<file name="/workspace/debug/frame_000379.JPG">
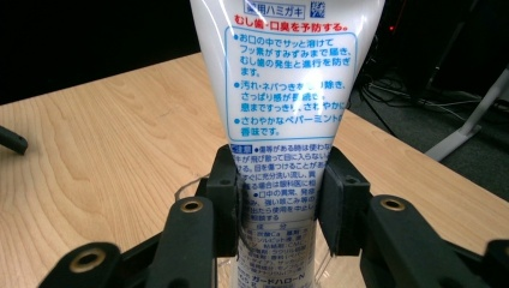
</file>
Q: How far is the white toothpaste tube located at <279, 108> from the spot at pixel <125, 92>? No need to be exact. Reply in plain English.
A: Roughly 406 mm.
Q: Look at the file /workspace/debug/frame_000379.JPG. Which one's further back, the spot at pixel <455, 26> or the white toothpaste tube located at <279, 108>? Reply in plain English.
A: The spot at pixel <455, 26> is further.
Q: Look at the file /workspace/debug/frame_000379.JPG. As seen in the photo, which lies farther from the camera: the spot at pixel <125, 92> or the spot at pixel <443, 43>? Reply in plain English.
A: The spot at pixel <443, 43>, by depth.
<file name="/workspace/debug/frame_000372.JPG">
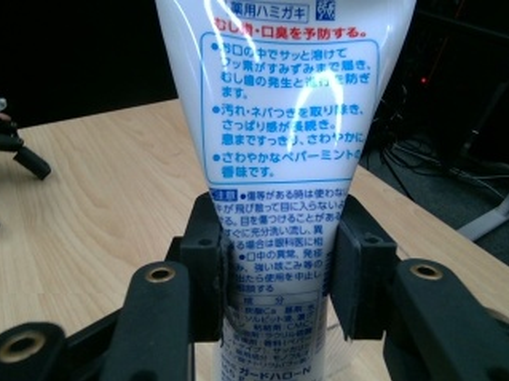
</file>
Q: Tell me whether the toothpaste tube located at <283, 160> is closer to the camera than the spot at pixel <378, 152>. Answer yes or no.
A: Yes.
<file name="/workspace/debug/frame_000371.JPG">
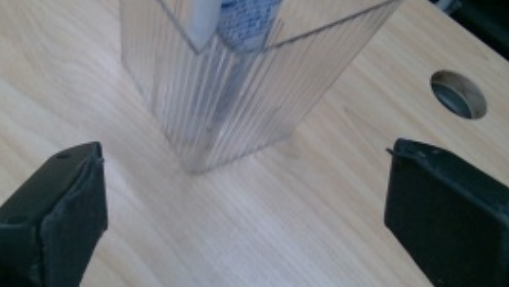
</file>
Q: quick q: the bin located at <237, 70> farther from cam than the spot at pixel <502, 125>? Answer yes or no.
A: No.
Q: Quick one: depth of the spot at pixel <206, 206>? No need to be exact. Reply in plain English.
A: Maybe 227 mm.
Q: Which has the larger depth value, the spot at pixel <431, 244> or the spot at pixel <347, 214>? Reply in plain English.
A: That's the spot at pixel <347, 214>.
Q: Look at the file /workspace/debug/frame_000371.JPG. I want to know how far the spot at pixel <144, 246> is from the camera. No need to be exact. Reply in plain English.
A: Looks like 204 mm.
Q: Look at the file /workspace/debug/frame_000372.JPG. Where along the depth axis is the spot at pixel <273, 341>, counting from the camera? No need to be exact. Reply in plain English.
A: Approximately 91 mm.
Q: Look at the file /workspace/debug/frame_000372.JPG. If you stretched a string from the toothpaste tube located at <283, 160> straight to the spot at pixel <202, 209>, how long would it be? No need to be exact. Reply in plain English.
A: It comes to 26 mm.
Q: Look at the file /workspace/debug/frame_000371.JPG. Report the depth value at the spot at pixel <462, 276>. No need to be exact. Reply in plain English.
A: Close to 79 mm.
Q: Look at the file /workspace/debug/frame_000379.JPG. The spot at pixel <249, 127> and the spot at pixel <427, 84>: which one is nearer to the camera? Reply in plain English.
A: The closer one is the spot at pixel <249, 127>.
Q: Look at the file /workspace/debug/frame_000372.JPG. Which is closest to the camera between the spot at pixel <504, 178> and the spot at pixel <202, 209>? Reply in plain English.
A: The spot at pixel <202, 209>, by the look of it.
